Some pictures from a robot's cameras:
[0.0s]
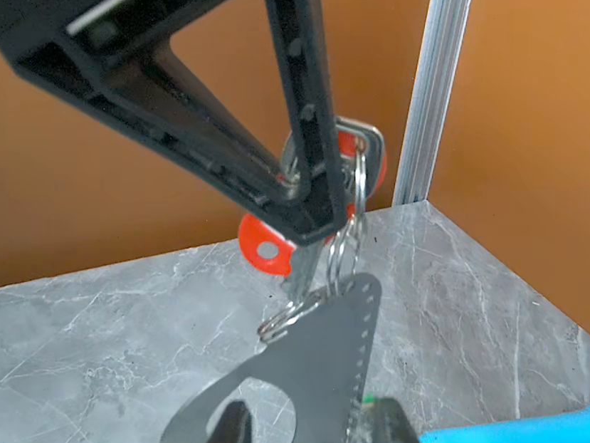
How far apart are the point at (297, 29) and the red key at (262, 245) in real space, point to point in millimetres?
60 mm
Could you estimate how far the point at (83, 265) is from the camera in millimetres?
645 mm
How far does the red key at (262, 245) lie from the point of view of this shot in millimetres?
136 mm
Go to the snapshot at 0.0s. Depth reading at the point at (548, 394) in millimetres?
527 mm
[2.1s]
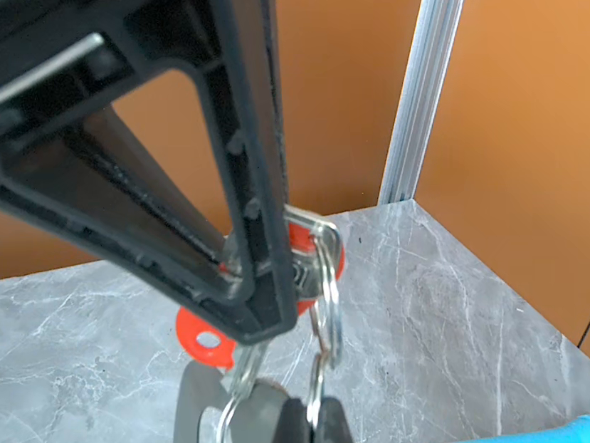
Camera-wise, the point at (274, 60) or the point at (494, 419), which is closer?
the point at (274, 60)
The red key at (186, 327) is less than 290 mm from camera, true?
yes
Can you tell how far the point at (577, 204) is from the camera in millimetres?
559 mm
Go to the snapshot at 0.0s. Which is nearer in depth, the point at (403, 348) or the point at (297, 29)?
the point at (297, 29)
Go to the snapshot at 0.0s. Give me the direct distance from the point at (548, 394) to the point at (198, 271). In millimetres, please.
420 mm
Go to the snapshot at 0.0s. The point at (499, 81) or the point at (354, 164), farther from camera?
the point at (499, 81)
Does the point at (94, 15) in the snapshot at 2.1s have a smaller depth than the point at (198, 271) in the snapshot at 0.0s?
yes
